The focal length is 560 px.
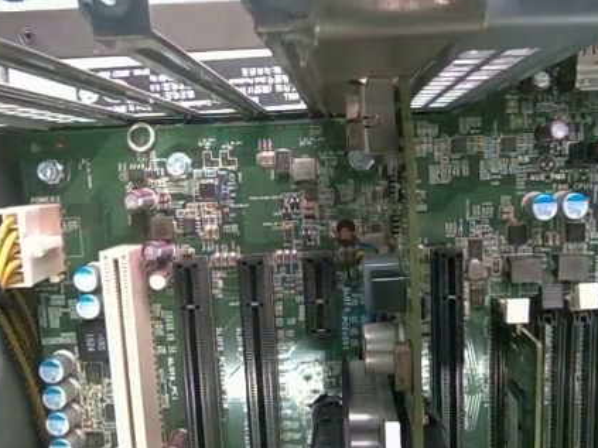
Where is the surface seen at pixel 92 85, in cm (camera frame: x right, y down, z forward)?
(-3.9, -2.6, 11.0)

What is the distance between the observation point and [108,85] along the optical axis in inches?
4.43

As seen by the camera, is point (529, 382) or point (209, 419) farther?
point (209, 419)

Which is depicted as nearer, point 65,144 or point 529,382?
point 529,382

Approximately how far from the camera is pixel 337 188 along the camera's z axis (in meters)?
0.18

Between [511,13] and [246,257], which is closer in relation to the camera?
[511,13]

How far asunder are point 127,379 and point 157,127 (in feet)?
0.26

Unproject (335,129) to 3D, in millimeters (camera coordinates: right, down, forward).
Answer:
(12, -30, 176)

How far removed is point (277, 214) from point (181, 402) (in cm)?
7.1

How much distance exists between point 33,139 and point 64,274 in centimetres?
4.5

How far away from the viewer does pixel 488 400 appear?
0.18 metres

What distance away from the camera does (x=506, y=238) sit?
0.17m

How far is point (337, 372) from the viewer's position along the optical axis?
18.3 cm

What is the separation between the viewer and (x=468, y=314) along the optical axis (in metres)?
0.18

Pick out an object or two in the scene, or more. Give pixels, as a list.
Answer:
- gpu [410, 324]

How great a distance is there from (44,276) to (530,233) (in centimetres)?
15.2

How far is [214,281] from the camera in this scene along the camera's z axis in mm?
184

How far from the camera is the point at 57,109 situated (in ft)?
0.47
